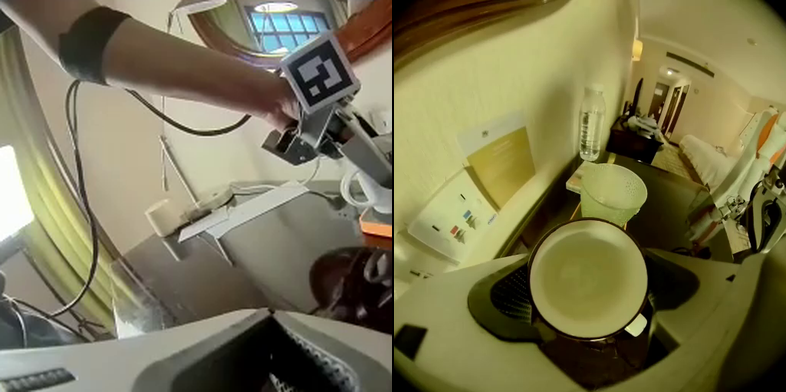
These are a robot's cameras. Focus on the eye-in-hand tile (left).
**What's the camera's distance to point (194, 104)?
a: 95 centimeters
b: 339 centimeters
c: 179 centimeters**
a: 95 centimeters

**In terms of depth, which comes first from the camera: point (278, 299) or point (179, 152)?
a: point (278, 299)
b: point (179, 152)**
a: point (278, 299)

**What depth does the camera see point (292, 119) at?
a: 8 centimeters
b: 25 centimeters
c: 14 centimeters**
b: 25 centimeters

